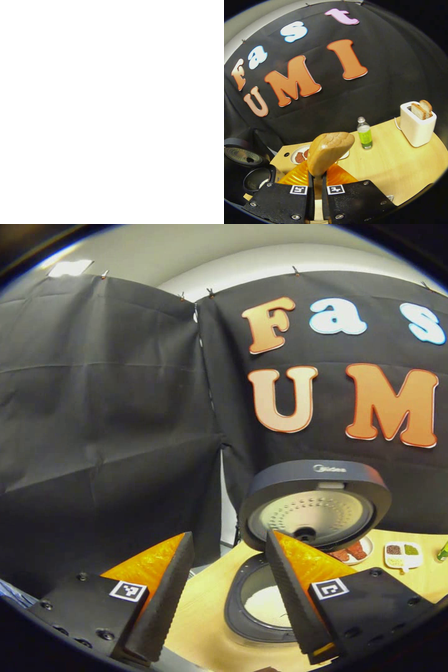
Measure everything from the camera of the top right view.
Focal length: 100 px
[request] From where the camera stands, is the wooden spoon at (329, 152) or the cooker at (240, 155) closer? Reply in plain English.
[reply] The wooden spoon, I think.
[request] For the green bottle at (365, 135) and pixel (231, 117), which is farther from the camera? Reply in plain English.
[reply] pixel (231, 117)
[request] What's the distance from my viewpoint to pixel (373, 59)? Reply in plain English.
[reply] Somewhere near 0.521m.
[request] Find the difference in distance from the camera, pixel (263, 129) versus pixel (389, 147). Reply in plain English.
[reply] By about 0.397m.
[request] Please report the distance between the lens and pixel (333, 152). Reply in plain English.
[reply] Roughly 0.080m from the viewpoint.
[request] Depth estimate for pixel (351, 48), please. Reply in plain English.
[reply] About 0.499m from the camera.
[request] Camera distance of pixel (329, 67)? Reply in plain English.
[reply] Around 0.562m.
